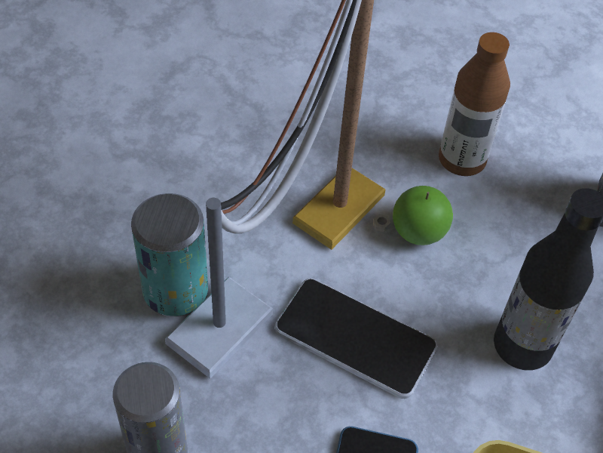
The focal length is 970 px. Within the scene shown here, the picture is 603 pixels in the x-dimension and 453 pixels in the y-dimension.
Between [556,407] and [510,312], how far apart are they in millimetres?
106

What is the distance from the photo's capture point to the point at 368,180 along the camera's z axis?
106.2 cm

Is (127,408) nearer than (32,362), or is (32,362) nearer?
(127,408)

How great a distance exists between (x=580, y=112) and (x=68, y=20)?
0.635m

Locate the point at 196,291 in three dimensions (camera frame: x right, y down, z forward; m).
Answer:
(-0.102, 0.063, 0.945)

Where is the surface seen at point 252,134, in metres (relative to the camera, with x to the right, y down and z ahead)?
(-0.056, -0.106, 1.113)

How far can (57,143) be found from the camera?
3.584 ft

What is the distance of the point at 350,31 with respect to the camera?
817mm

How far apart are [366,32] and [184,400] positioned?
378 mm

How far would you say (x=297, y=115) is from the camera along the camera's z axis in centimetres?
113.2

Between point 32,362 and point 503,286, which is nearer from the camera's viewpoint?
point 32,362

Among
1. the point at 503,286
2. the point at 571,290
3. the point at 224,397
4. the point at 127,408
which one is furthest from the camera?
the point at 503,286

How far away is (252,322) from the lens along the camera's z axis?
952mm

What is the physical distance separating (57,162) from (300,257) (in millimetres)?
294

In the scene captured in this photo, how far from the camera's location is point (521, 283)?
0.870 meters

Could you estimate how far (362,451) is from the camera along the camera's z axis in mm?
886

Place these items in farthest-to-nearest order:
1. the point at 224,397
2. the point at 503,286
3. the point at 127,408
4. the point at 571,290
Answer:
the point at 503,286, the point at 224,397, the point at 571,290, the point at 127,408

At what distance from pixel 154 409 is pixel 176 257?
0.164 m

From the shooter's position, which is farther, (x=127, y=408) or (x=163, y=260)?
(x=163, y=260)

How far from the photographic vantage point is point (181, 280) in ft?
3.001

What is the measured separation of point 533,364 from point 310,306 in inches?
8.82

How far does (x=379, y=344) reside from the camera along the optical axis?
3.120 feet

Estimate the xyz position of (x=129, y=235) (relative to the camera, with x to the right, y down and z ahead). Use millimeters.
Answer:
(-181, 9, 1024)
